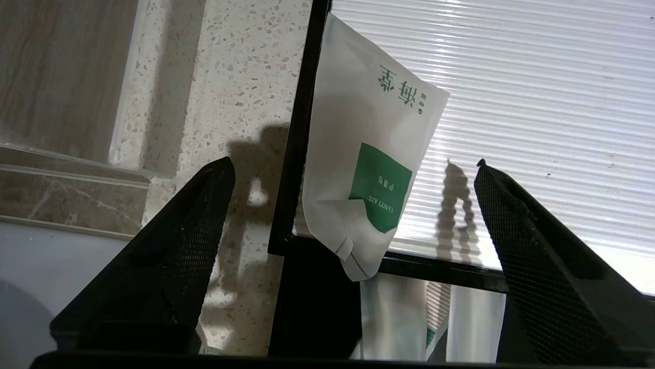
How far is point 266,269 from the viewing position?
0.211 m

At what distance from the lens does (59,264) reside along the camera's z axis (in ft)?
1.495

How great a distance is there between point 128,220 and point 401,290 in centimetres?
44.1

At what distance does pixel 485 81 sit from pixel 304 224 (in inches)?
4.13

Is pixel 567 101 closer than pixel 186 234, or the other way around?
pixel 186 234

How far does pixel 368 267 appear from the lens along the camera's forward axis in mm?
136

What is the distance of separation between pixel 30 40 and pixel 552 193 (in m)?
0.221

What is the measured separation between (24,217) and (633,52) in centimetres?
67.6

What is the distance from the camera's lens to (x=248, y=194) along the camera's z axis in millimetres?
215

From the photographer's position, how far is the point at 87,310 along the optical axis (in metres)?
0.061

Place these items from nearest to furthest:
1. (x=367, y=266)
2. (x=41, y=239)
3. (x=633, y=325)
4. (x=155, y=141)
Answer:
(x=633, y=325) → (x=367, y=266) → (x=155, y=141) → (x=41, y=239)

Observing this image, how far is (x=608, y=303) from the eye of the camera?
0.068 meters

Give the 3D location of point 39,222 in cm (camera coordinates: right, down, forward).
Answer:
(-41.7, 5.0, 47.8)

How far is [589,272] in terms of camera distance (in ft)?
0.251

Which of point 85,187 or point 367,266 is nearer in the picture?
point 367,266

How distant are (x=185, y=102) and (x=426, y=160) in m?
0.160

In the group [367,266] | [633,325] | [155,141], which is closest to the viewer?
[633,325]

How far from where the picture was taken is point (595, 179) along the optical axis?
0.476 feet

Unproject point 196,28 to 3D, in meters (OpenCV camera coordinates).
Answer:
(-0.087, -0.105, 0.219)

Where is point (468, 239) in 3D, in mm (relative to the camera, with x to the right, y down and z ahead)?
(61, 22, 144)

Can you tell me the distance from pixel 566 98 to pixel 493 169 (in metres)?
0.072

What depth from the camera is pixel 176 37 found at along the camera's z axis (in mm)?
198

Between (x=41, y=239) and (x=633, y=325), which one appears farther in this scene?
(x=41, y=239)
